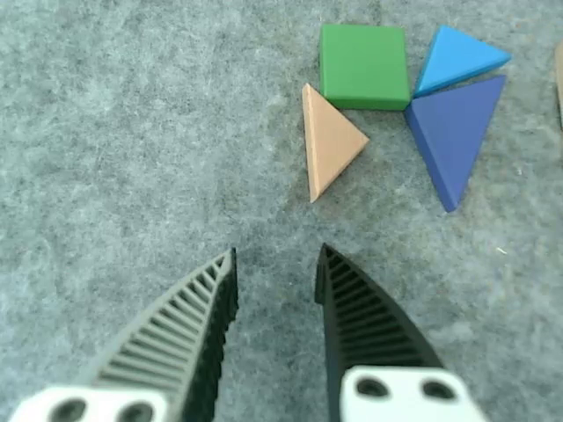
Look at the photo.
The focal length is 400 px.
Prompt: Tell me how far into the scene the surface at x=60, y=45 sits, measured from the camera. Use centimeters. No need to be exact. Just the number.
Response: 16

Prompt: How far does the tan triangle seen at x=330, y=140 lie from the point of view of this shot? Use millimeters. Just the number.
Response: 153

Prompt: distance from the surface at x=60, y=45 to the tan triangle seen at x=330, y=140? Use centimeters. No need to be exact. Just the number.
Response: 12

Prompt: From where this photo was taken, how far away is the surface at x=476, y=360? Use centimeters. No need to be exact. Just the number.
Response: 15

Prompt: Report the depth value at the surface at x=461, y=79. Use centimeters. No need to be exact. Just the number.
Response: 17

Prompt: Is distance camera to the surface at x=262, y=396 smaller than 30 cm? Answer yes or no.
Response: yes

